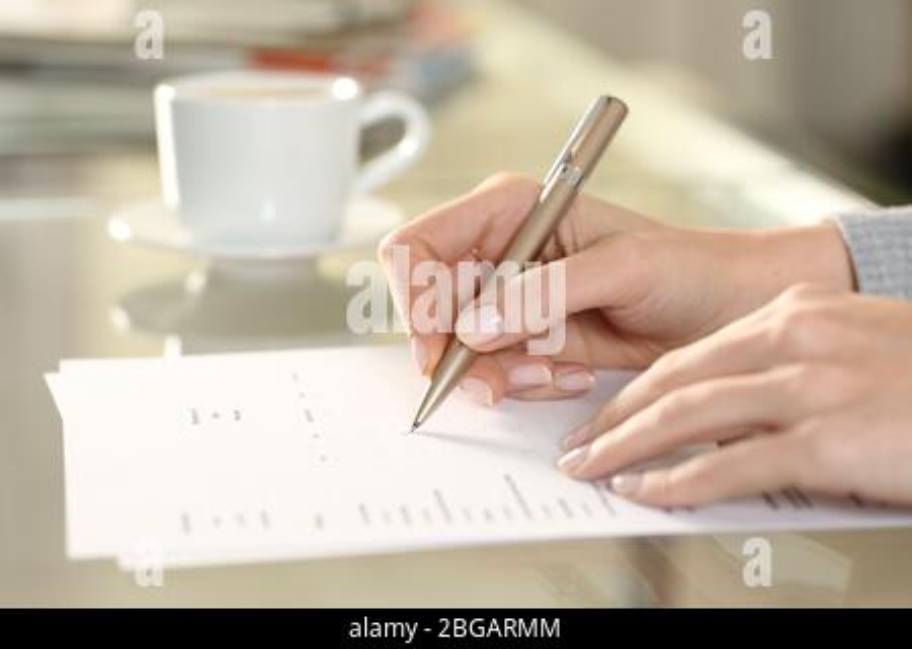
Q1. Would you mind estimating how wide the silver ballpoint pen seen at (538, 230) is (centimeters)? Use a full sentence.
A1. Width-wise, the silver ballpoint pen seen at (538, 230) comes in at 1.0 cm.

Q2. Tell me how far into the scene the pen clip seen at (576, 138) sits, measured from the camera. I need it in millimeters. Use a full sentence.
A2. From the lens, the pen clip seen at (576, 138) is about 1004 mm away.

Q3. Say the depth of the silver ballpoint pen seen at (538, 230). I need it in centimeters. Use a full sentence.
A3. Looking through the camera, the silver ballpoint pen seen at (538, 230) is about 99.3 cm away.

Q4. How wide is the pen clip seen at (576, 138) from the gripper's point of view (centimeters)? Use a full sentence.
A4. From the image, the width of the pen clip seen at (576, 138) is estimated at 0.5 cm.

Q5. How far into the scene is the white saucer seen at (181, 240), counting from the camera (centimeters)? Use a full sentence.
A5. The estimated depth of the white saucer seen at (181, 240) from the camera is 117.7 cm.

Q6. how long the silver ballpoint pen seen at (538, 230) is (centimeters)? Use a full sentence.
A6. The estimated length of the silver ballpoint pen seen at (538, 230) is 14.0 cm.

